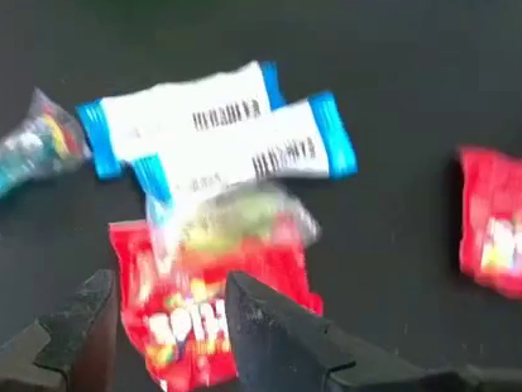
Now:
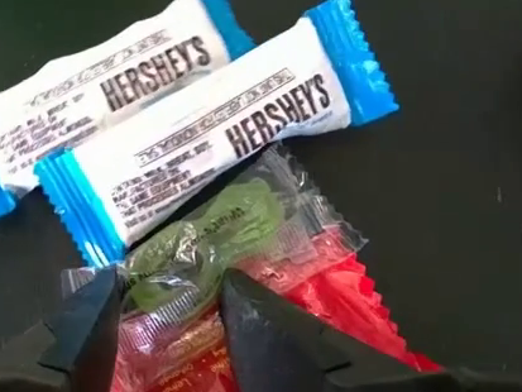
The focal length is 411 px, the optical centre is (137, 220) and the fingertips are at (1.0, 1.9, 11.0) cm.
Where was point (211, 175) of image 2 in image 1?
[239, 184]
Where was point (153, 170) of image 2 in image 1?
[206, 175]
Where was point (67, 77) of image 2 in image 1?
[171, 101]
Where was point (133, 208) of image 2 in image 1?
[188, 194]
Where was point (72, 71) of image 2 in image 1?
[175, 97]
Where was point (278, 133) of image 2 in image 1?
[282, 168]
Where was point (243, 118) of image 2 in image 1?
[264, 153]
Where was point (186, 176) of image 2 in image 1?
[225, 182]
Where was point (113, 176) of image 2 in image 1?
[181, 175]
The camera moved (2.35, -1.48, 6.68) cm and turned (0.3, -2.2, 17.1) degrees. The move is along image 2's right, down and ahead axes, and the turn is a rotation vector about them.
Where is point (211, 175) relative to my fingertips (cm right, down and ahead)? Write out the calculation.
Same point in image 1: (239, 184)
Lens distortion: small
Corrected for the turn = (239, 184) rotated by (-0.3, 2.2, -17.1) degrees = (241, 155)
Shift in x = 241 - 211 = 30 px
Pixels from centre = 241 - 137 = 104 px
Depth = (focal length * move right - pixels from centre * move ahead) / shift = (411 * 2.35 - 104 * 6.68) / 30 = (965.85 - 694.72) / 30 = 271.13 / 30 = 9.0 cm
Right of the camera = (x - centre x) * depth / focal length = (211 - 137) * 9.0 / 411 = 1.6 cm
Down from the camera = (y - centre y) * depth / focal length = (175 - 220) * 9.0 / 411 = -1.0 cm
From the fingertips = (right, down, depth) - fingertips = (1.6, -1.0, 9.0) - (1.0, 1.9, 11.0) = (0.6, -2.9, -2.0) cm
Between the fingers? no
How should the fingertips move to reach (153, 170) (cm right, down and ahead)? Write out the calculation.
Same point in image 1: (206, 175)
Lens distortion: small
Corrected for the turn = (206, 175) rotated by (-0.3, 2.2, -17.1) degrees = (206, 156)
Shift in x = 206 - 153 = 53 px
Pixels from centre = 206 - 137 = 69 px
Depth = (focal length * move right - pixels from centre * move ahead) / shift = (411 * 2.35 - 69 * 6.68) / 53 = (965.85 - 460.92) / 53 = 504.93 / 53 = 9.5 cm
Right of the camera = (x - centre x) * depth / focal length = (153 - 137) * 9.5 / 411 = 0.4 cm
Down from the camera = (y - centre y) * depth / focal length = (170 - 220) * 9.5 / 411 = -1.2 cm
From the fingertips = (right, down, depth) - fingertips = (0.4, -1.2, 9.5) - (1.0, 1.9, 11.0) = (-0.6, -3.1, -1.5) cm
Between the fingers? no
